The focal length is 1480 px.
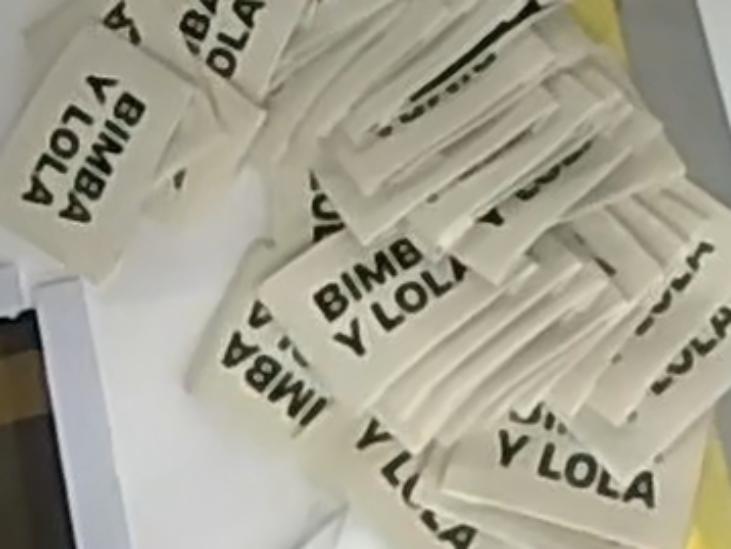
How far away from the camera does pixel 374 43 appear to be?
1.015 ft

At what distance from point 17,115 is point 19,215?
0.02m

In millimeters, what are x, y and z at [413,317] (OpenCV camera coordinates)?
(10, 8, 297)

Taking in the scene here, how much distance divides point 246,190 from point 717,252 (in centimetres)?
10.1

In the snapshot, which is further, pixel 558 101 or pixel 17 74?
pixel 17 74

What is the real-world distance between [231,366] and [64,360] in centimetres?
3.9

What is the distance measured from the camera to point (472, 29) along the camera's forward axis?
0.999ft

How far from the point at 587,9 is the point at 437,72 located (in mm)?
36

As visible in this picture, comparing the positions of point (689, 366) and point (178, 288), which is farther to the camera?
point (178, 288)

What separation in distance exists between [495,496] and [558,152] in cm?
7.0

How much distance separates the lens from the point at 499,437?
29.8 centimetres

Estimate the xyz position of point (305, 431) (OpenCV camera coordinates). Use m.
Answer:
(-0.012, 0.032, 0.308)

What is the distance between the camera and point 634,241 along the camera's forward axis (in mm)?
296

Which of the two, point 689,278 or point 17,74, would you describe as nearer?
point 689,278

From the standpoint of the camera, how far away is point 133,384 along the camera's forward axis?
32.4cm

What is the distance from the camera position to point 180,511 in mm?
317

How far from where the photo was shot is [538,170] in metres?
0.30

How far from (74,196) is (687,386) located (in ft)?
0.44

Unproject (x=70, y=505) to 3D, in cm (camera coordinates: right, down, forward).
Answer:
(-6.1, 4.7, 31.9)

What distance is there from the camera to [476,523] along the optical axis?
0.965 feet

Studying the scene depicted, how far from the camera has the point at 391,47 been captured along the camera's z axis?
308mm
